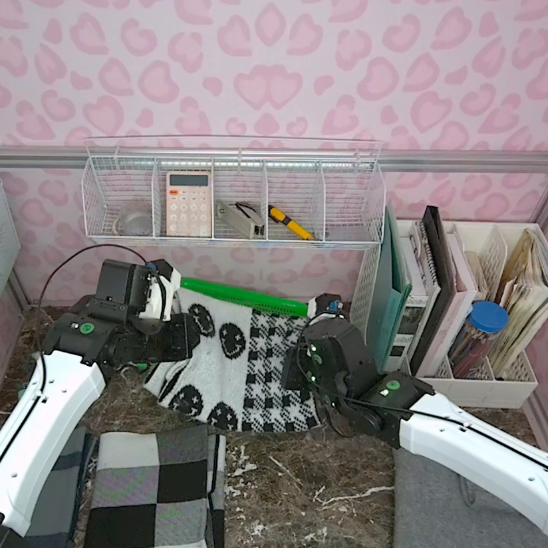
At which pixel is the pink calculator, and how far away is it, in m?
(189, 192), 0.964 m
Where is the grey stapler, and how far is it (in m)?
(251, 225), 0.909 m
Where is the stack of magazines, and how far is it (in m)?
(532, 285), 0.888 m
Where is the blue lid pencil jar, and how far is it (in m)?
(470, 356), 0.981 m
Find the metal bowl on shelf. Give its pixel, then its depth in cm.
(132, 224), 96.3 cm
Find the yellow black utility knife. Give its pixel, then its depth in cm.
(297, 229), 99.5 cm
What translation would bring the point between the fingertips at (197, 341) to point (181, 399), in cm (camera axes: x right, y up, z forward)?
-2.4, -9.1, -1.9
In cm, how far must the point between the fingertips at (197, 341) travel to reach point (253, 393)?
13.4
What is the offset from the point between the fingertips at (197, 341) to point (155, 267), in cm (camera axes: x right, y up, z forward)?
-5.4, 10.7, -8.0
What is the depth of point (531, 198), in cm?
105.8
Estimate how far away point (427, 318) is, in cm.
90.9
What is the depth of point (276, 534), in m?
0.873
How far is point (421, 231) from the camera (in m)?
0.960
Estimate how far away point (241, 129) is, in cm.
94.9
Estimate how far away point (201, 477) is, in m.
0.921
